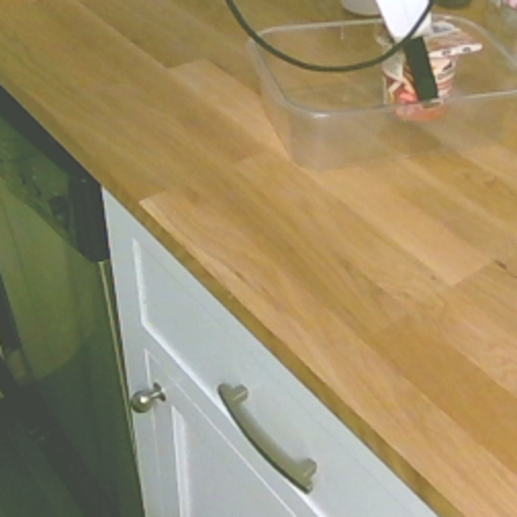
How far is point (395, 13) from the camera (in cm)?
68.1
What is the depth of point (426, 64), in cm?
76.5
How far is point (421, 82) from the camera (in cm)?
78.0
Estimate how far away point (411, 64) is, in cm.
76.3
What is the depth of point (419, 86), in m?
0.78
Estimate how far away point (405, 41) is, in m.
0.74
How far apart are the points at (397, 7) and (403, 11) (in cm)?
0.6
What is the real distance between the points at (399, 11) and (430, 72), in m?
0.10
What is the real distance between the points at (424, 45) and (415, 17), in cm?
6.9
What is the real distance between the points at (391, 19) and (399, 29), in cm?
1.2
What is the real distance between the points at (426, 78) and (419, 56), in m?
0.03
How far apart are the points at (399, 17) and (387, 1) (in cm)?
1.8
